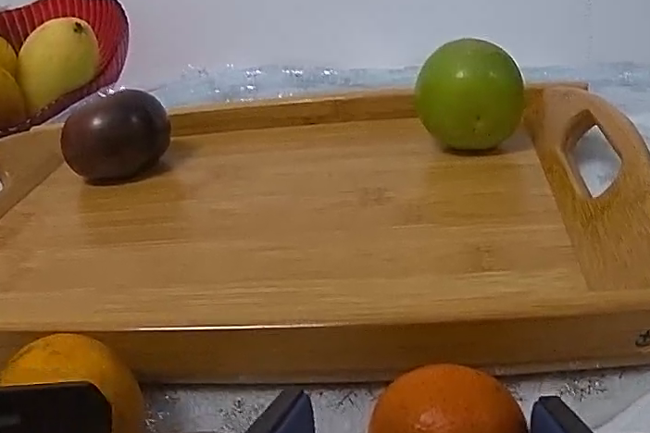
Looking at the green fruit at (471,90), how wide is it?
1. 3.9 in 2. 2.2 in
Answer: 2
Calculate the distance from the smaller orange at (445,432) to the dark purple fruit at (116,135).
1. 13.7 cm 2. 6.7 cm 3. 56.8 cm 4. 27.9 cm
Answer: 4
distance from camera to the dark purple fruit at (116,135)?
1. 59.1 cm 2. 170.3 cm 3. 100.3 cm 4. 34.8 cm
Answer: 4
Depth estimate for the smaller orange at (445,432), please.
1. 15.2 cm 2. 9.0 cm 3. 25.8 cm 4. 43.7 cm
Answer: 1
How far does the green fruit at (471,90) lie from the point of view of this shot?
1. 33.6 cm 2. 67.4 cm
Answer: 1
